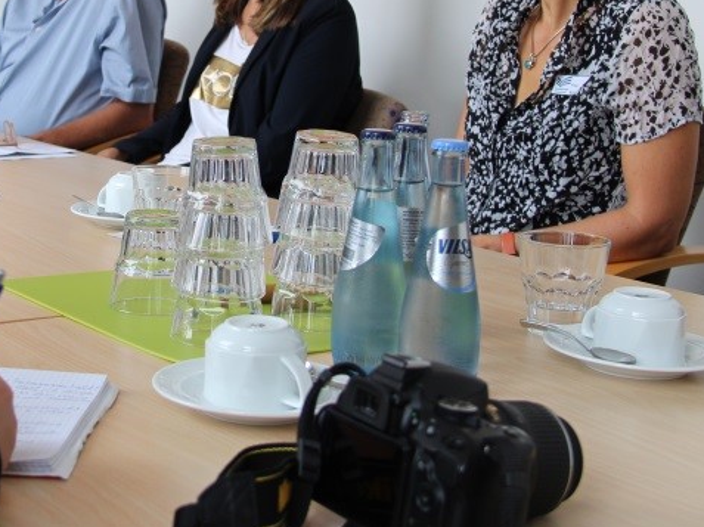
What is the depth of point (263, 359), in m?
1.00
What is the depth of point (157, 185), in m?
1.72
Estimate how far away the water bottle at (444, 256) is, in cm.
106.1
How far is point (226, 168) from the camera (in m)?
1.38
